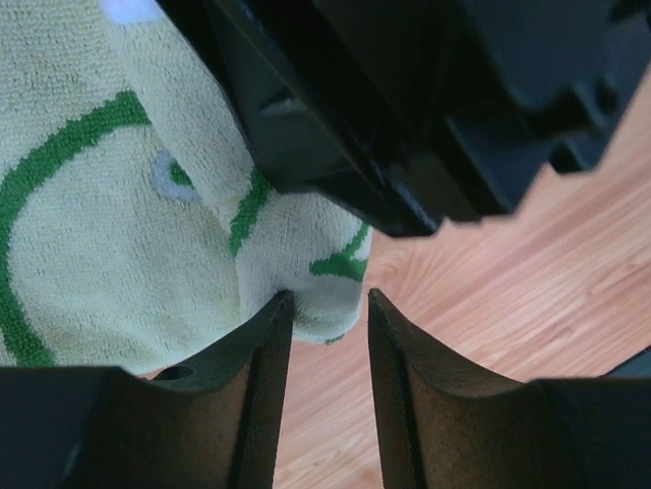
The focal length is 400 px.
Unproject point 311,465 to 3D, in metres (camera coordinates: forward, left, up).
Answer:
(0.232, 0.012, -0.128)

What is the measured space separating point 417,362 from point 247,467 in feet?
0.129

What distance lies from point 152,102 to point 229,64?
1.44 inches

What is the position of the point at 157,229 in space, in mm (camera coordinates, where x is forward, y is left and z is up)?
(129, 57, 6)

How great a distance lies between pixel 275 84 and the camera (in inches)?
2.97

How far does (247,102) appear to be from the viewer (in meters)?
0.090

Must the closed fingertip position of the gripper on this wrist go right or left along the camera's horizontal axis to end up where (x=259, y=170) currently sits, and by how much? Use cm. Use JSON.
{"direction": "left", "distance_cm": 2.1}

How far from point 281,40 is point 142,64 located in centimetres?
7.7

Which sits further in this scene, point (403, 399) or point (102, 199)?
point (102, 199)

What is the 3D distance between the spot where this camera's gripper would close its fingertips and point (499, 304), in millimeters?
99

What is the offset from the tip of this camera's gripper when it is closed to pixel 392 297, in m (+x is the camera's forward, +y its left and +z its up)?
(0.034, -0.029, -0.003)

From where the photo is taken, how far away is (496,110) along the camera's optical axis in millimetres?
31

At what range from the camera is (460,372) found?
7.8 centimetres

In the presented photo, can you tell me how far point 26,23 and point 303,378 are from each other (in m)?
0.168

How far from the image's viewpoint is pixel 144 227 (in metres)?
0.128

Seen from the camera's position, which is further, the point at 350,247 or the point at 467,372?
the point at 350,247

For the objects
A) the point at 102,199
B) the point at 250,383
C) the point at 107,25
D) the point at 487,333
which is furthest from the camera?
the point at 487,333

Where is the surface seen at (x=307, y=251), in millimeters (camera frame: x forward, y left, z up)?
(135, 8, -1)

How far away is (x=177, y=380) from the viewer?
69 mm

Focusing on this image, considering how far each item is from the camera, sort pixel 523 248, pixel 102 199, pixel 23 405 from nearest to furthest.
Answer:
pixel 23 405 → pixel 102 199 → pixel 523 248

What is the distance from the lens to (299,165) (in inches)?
3.93

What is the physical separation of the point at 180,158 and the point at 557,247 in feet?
0.560

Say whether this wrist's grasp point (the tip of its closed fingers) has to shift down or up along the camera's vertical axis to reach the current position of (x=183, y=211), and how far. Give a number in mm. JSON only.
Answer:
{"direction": "up", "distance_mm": 32}

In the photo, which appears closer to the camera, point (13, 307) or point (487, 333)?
point (13, 307)

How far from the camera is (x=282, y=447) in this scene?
0.220 metres

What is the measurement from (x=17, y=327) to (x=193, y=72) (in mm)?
104

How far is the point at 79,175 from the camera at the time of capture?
0.118 metres
